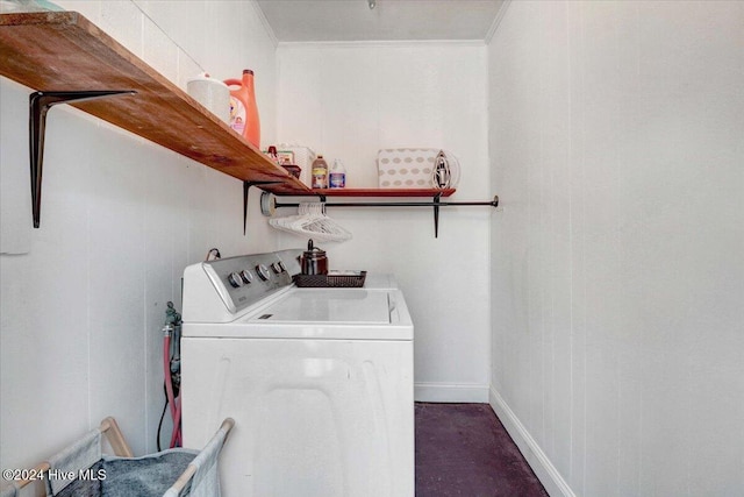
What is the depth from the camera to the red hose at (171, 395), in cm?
106.0
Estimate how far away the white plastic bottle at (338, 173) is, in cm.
226.2
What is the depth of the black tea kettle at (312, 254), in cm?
174.4
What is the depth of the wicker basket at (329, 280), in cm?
166.8
